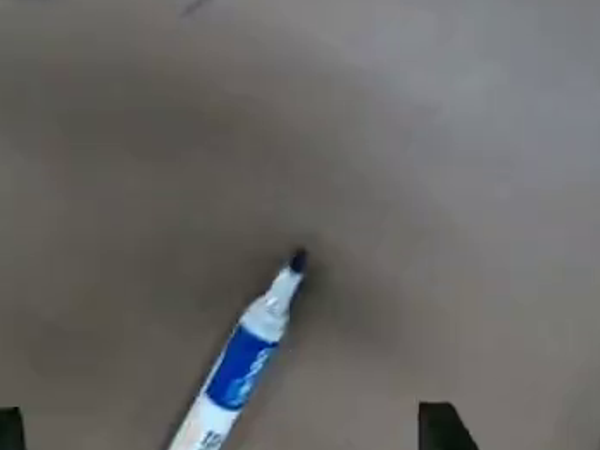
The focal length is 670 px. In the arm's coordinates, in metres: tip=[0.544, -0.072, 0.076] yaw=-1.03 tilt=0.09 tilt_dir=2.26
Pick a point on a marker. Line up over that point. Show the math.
Marker: pixel (211, 407)
Spot straight below the gripper: (255, 316)
Error right in the picture: about -0.015 m
Error up in the picture: about -0.031 m
Picture right, in the arm's axes = (cos(yaw), sin(yaw)) = (cos(-1.03), sin(-1.03)) = (0.515, -0.857)
Picture up, in the arm's axes = (-sin(yaw), cos(yaw)) = (0.857, 0.515)
Move = error right * picture right + error up * picture up = -0.015 * (0.515, -0.857) + (-0.031) * (0.857, 0.515) = (-0.034, -0.003) m
New position = tip + move = (0.544, -0.072) + (-0.034, -0.003) = (0.510, -0.075) m
Distance to move = sqrt((-0.034)^2 + (-0.003)^2) = 0.034 m
Lined up already (within 0.02 m)? 0.034 >= 0.02, so no
